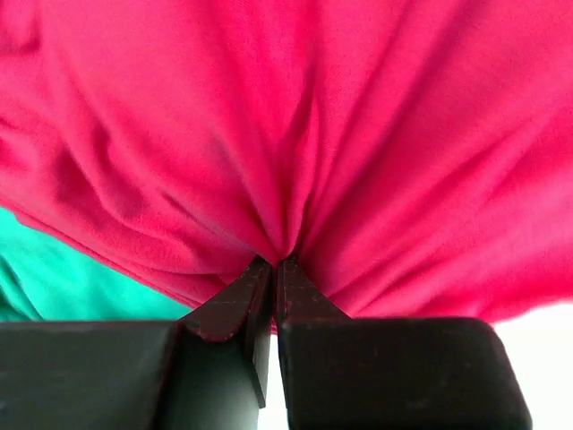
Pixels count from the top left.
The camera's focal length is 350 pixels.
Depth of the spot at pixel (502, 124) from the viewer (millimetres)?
Around 108 millimetres
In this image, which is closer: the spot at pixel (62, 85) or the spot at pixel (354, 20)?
The spot at pixel (354, 20)
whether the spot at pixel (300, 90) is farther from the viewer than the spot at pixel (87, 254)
No
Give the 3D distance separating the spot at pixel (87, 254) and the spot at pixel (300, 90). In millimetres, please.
Around 113 millimetres
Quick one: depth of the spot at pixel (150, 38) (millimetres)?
Around 113 millimetres
